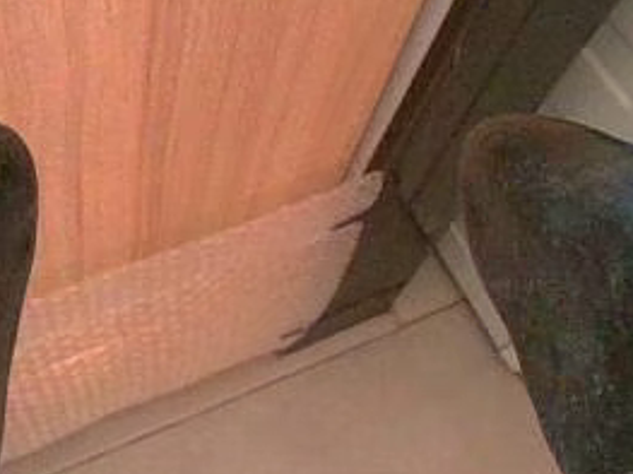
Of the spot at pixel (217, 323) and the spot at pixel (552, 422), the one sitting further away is the spot at pixel (217, 323).
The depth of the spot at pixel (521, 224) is 9.1 cm.
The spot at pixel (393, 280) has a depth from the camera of 72.4 cm.
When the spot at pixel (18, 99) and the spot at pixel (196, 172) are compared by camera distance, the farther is the spot at pixel (196, 172).
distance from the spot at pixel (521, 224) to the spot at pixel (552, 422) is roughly 1.7 cm
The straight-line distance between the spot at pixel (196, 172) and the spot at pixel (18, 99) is 13.6 cm.
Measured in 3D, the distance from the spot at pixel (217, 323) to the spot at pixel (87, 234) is 19.8 cm.
